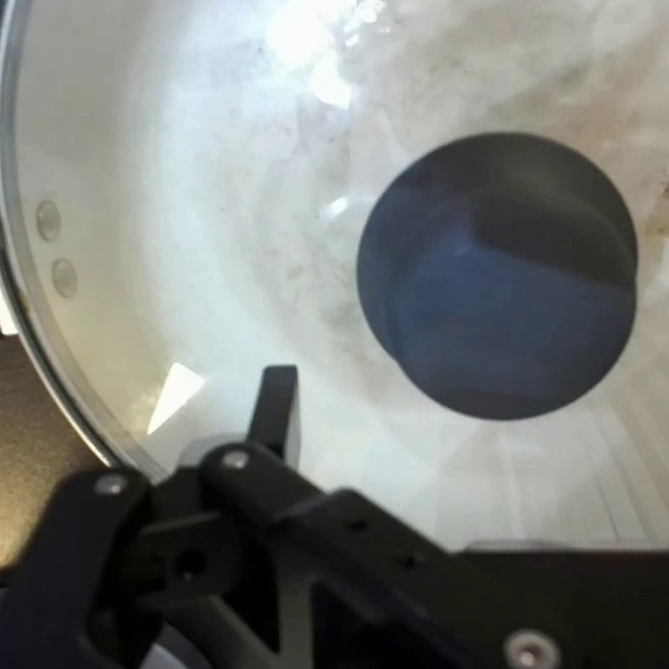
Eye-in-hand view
Query: Find the true width of the knob.
Result: 0.061m
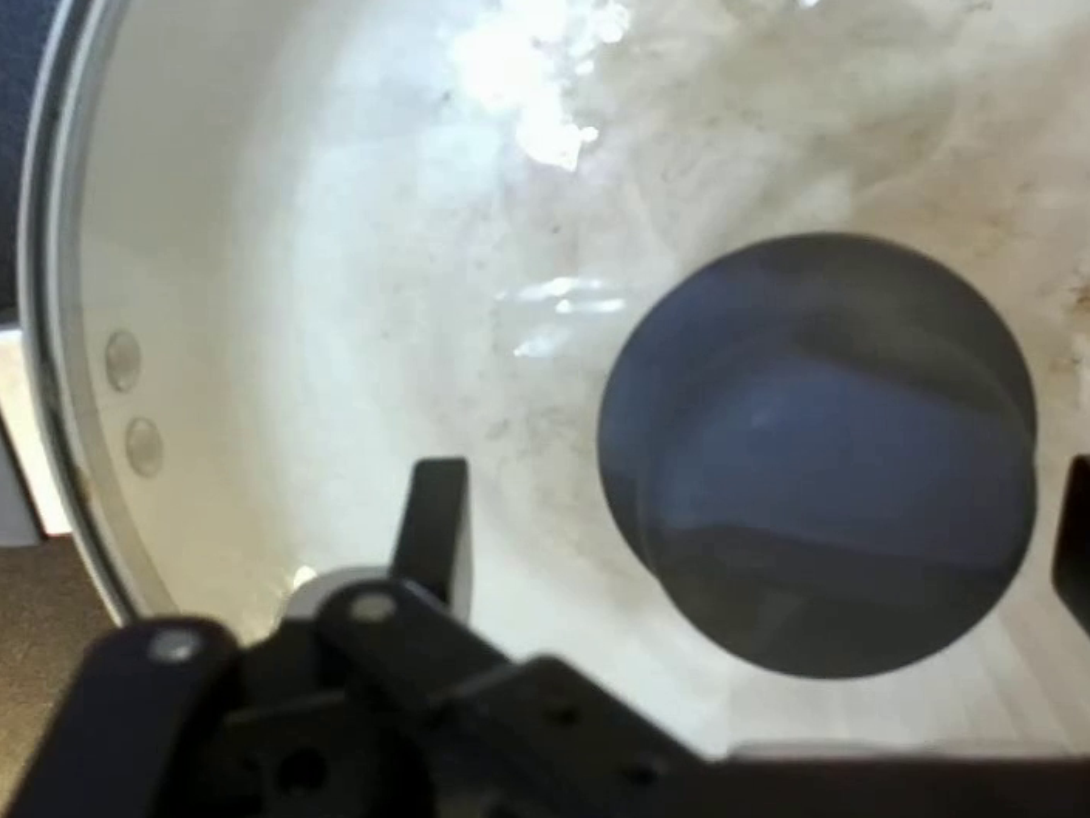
Query: Find the true width of the round dark knob.
Result: 0.060m
